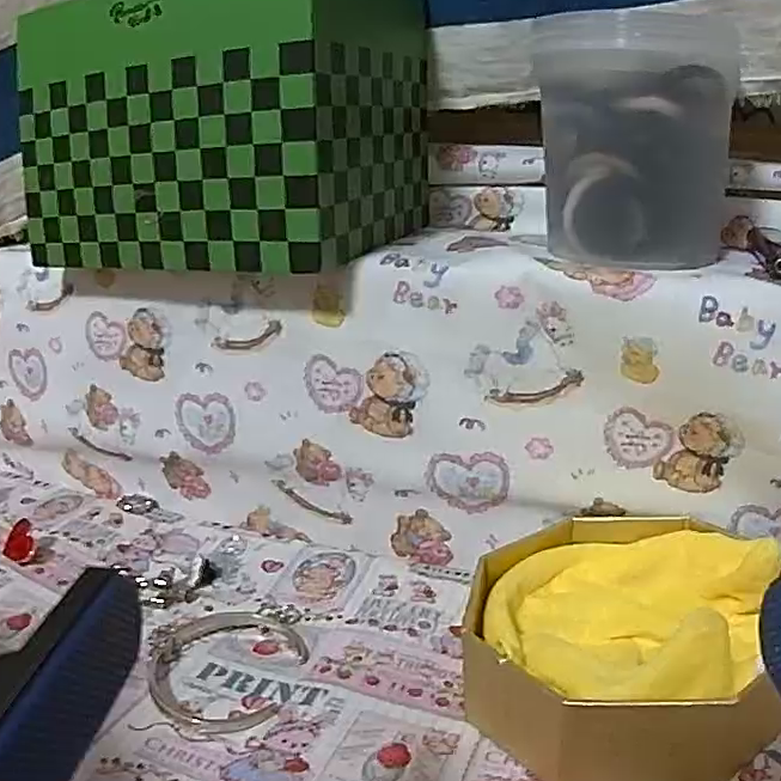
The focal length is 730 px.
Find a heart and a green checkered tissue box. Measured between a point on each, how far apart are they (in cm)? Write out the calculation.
Heart: at (474, 484), depth ≈ 31.0 cm
Green checkered tissue box: at (229, 113), depth ≈ 27.1 cm
Difference across the image ≈ 18.0 cm
Depth difference = 31.0 - 27.1 = 3.9 cm
Straight-line distance = √(difference across the image² + depth difference²) = √(18.0² + 3.9²) = 18.4 cm
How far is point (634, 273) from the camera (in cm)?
27.6
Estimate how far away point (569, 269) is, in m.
0.284
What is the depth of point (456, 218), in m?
0.394
